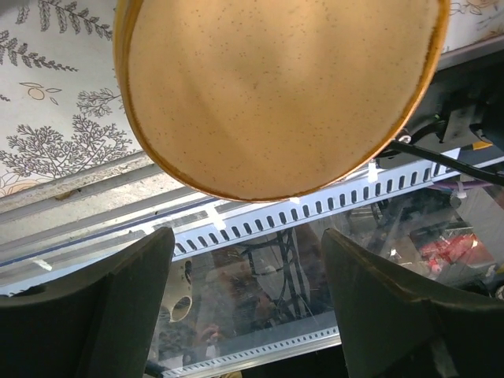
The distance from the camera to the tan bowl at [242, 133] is 145mm.
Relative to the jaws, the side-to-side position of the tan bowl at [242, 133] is 2mm left.
